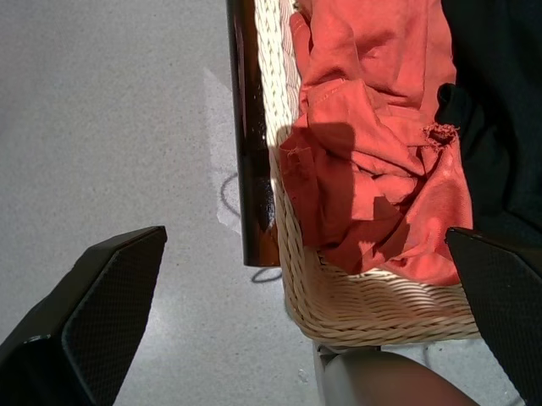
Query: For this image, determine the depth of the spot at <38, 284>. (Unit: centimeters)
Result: Approx. 63.6 cm
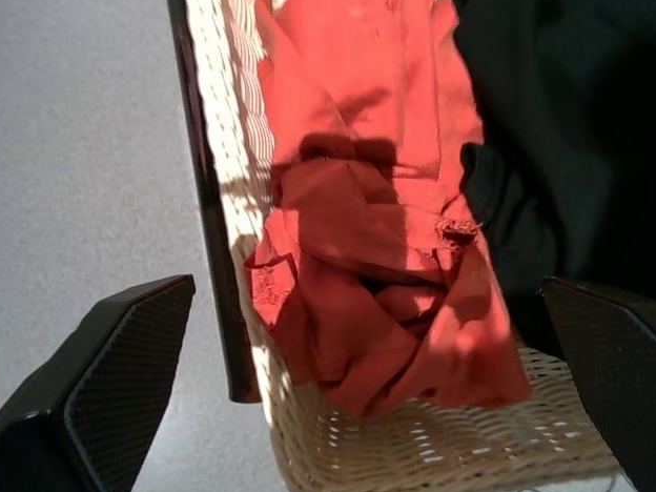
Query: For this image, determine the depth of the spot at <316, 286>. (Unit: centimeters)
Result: Approx. 19.9 cm
